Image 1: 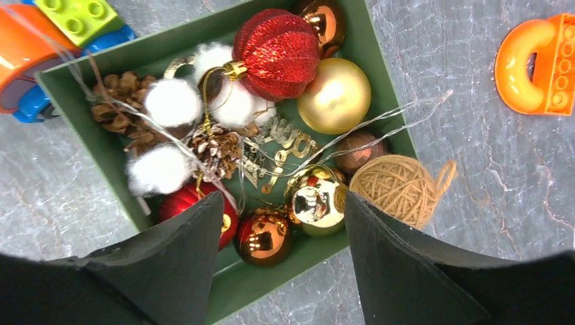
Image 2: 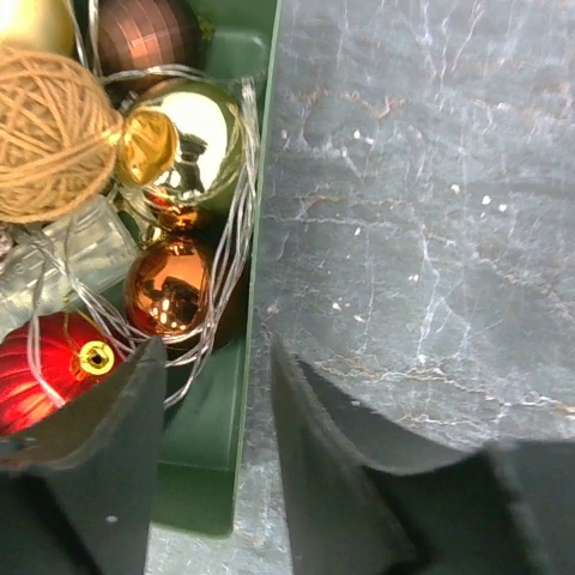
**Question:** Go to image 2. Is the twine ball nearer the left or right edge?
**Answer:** left

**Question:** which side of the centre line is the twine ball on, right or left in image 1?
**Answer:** right

